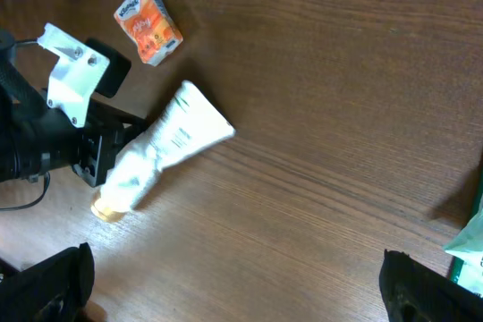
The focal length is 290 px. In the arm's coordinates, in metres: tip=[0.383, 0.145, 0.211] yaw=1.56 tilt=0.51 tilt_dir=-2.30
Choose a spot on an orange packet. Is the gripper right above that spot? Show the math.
Orange packet: pixel (146, 22)
Where the gripper would land: (314, 174)
Gap right in the image ≈ -0.182 m
Gap up in the image ≈ 0.163 m
Image right, in the arm's axes = (cos(yaw), sin(yaw)) = (cos(1.56), sin(1.56)) = (0.011, 1.000)
Image up, in the arm's axes = (-sin(yaw), cos(yaw)) = (-1.000, 0.011)
Move = gap right · image right + gap up · image up = -0.182 · (0.011, 1.000) + 0.163 · (-1.000, 0.011) = (-0.165, -0.180) m
Target = tip + move = (0.383, 0.145) + (-0.165, -0.180) = (0.218, -0.035) m
Distance to move = √((-0.165)² + (-0.180)²) = 0.244 m
Lined up (within 0.02 m)? 0.244 ≥ 0.02, so no
